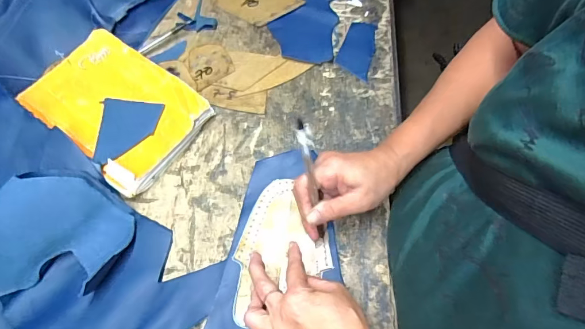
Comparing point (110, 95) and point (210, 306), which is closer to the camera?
point (210, 306)

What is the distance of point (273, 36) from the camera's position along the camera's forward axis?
1.740ft

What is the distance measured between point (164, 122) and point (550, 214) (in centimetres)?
39.5

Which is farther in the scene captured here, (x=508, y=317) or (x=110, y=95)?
(x=110, y=95)

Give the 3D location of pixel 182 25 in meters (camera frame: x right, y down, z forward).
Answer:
(-0.152, -0.193, 0.539)

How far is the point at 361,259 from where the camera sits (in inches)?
15.29

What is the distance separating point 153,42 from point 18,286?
333 mm

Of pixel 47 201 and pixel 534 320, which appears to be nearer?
pixel 534 320

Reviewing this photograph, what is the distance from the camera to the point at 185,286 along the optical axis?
384mm

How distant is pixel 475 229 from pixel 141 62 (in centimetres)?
42.8

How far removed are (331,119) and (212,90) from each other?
0.525 feet

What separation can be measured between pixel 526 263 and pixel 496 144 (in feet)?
0.255

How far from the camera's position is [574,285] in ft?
0.610

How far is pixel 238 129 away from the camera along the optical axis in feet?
1.544

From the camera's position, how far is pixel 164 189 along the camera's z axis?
1.447 feet

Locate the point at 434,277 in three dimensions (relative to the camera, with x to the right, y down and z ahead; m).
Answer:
(0.114, 0.091, 0.294)

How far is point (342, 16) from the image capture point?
0.543 metres

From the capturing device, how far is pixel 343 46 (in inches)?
20.37

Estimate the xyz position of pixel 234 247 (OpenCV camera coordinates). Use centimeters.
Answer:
(-6.1, 8.8, 40.1)

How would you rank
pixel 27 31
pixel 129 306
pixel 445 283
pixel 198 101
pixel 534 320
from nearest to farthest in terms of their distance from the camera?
1. pixel 534 320
2. pixel 445 283
3. pixel 129 306
4. pixel 198 101
5. pixel 27 31

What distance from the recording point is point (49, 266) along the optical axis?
0.387 metres

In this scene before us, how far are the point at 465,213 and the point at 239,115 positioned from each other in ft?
0.968

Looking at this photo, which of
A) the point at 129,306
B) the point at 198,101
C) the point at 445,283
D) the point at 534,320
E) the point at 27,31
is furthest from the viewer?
the point at 27,31
